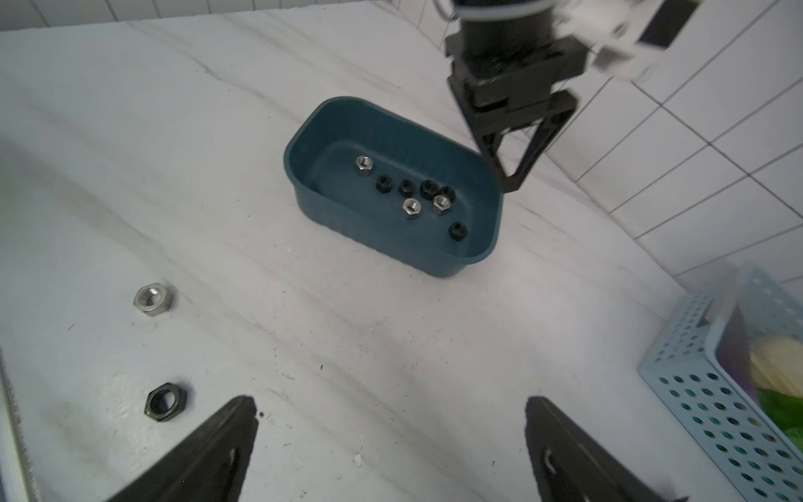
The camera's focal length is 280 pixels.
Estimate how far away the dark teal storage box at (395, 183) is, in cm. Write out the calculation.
Real size ≈ 17.0 cm
Opposite edges: (367, 245), (422, 127)
Apparent size = sqrt((422 - 367)^2 + (245 - 127)^2) = 130 px
Distance from the camera = focal length * real size / apparent size = 280 * 17.0 / 130 = 36.6 cm
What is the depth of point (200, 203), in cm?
32.1
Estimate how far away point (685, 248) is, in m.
0.441
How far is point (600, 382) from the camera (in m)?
0.331
